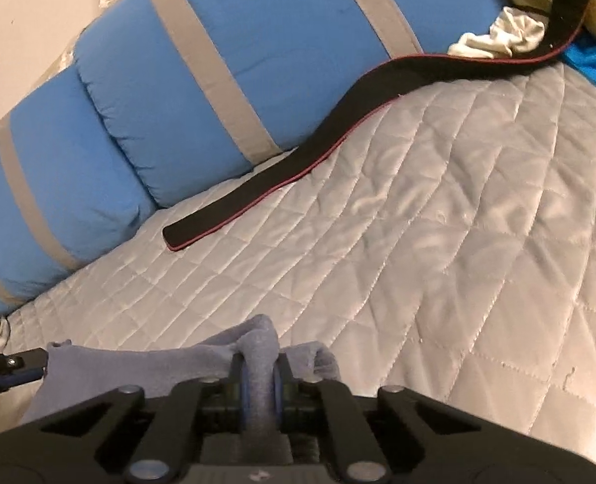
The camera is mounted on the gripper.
| range to pixel column 11, row 93 | 723 mm |
| pixel column 105, row 76 depth beyond pixel column 284, row 256 | 113 mm |
| distance from camera to pixel column 434, row 357 | 177 mm |
| pixel column 182, row 1 range from camera | 390 mm |
| estimated depth of pixel column 188, row 146 | 468 mm |
| pixel column 363, row 174 depth (from camera) | 342 mm |
| distance from pixel column 434, row 357 to pixel column 363, row 174 | 205 mm |
